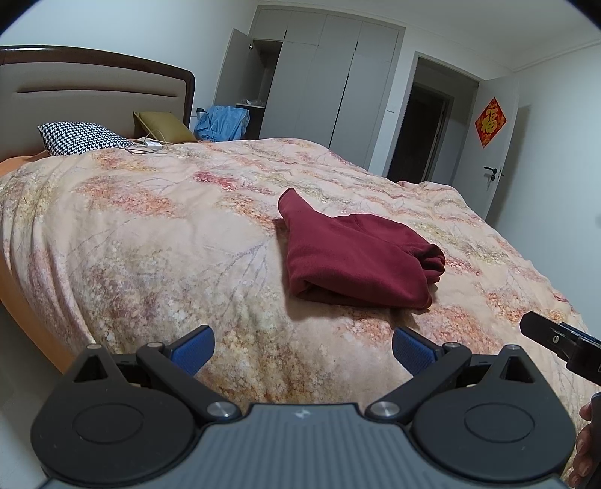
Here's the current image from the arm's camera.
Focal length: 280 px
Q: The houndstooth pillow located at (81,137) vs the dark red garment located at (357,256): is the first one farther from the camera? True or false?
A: True
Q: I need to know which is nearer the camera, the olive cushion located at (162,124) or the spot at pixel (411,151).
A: Between the spot at pixel (411,151) and the olive cushion located at (162,124), the nearer to the camera turns out to be the olive cushion located at (162,124).
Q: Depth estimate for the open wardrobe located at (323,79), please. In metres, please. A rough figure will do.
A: Measured from the camera, the open wardrobe located at (323,79) is 2.6 m away.
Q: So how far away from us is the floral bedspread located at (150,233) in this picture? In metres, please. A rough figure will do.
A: The estimated depth of the floral bedspread located at (150,233) from the camera is 0.4 m.
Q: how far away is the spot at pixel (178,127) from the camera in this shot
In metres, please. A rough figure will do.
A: Along the camera's viewing axis, the spot at pixel (178,127) is 1.6 m out.
